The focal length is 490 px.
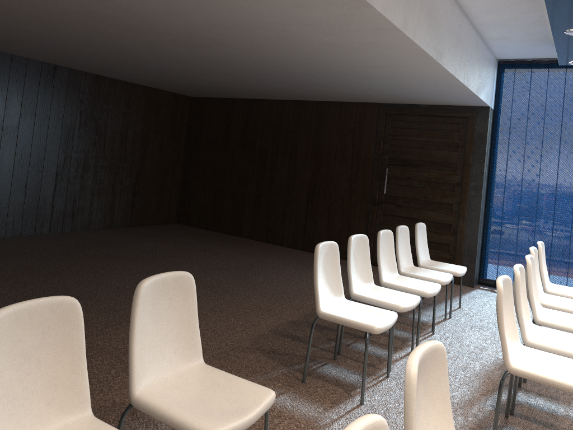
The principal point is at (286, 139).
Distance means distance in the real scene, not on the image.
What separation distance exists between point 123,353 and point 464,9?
4349mm

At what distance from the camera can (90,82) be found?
7619 millimetres

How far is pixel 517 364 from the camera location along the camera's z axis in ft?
8.84

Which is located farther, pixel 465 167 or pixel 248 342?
pixel 465 167

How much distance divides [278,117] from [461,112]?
120 inches

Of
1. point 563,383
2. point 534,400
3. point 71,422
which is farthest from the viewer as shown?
point 534,400

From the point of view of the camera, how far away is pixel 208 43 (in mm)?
4602

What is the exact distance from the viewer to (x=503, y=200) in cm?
667

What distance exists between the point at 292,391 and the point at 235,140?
6046 mm

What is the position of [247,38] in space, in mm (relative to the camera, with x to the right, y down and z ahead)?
(-338, -870, 4258)

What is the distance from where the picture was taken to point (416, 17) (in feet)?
12.3

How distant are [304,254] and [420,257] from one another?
2.56 meters

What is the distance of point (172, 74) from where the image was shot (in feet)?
22.4

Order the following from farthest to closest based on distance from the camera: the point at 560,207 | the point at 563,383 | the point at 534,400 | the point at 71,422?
the point at 560,207, the point at 534,400, the point at 563,383, the point at 71,422

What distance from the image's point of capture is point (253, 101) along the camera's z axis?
345 inches

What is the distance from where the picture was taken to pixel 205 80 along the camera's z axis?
708cm

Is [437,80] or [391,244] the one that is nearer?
[391,244]

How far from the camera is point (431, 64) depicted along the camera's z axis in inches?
176

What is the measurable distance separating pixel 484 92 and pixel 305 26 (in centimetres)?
355

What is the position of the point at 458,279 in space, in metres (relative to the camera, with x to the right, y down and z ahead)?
(2.34, 1.91, 6.69)

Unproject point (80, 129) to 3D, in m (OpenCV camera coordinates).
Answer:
(-3.16, -0.15, 7.53)

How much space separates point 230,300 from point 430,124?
3918 mm

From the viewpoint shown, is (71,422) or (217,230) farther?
(217,230)
